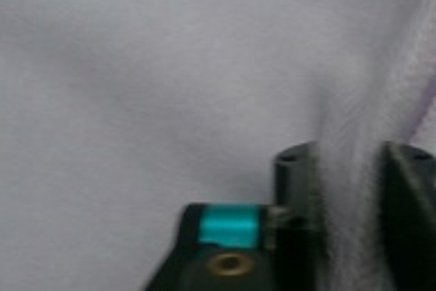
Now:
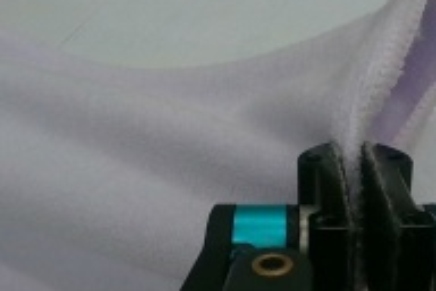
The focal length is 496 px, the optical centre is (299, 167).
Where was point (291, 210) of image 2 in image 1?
on the gripper
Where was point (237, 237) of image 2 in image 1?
on the gripper
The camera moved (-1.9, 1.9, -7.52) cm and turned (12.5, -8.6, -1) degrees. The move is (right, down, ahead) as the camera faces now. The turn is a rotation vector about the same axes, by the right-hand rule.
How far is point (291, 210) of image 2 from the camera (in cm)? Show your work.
In image 1: it moves with the camera, so can't triangulate
Estimated depth ≈ 8.7 cm
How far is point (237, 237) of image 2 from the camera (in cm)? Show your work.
In image 1: it moves with the camera, so can't triangulate
Estimated depth ≈ 8.3 cm
